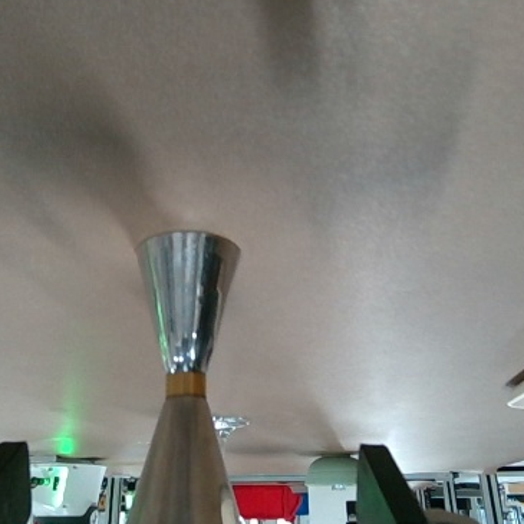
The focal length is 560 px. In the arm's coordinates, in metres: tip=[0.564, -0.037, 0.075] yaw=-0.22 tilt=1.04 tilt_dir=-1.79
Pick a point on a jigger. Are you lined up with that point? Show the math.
Jigger: pixel (181, 475)
Where the gripper would land if it went straight down: (193, 476)
Gap right in the picture ~ -0.005 m
Gap up in the picture ~ -0.007 m
Picture right, in the arm's axes = (cos(yaw), sin(yaw)) = (cos(-0.22), sin(-0.22)) = (0.976, -0.218)
Picture up, in the arm's axes = (-sin(yaw), cos(yaw)) = (0.218, 0.976)
Move = gap right * picture right + gap up * picture up = -0.005 * (0.976, -0.218) + (-0.007) * (0.218, 0.976) = (-0.006, -0.006) m
New position = tip + move = (0.564, -0.037) + (-0.006, -0.006) = (0.558, -0.043) m
Distance to move = sqrt((-0.006)**2 + (-0.006)**2) = 0.008 m
Lined up (within 0.02 m)? 0.008 < 0.02, so yes
